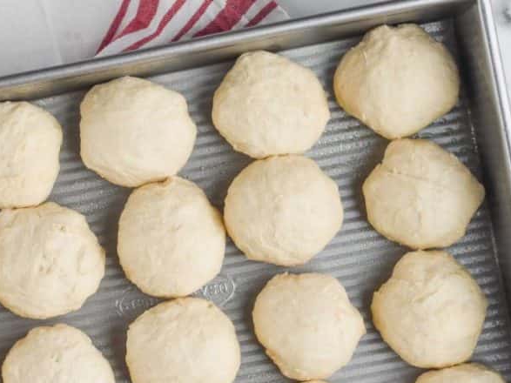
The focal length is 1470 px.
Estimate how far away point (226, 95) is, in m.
0.738
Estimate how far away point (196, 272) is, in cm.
74.2
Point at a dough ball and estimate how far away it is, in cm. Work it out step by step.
Position in the image: (398, 80)
Opposite edges: (335, 84), (458, 76)
Size in the image = √((458 − 335)² + (84 − 76)²) = 123 px
True size ≈ 6.2 cm
Depth = focal length × true size ÷ size in the image = 1470 × 6.2 ÷ 123 = 74.1 cm
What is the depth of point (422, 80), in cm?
73.4
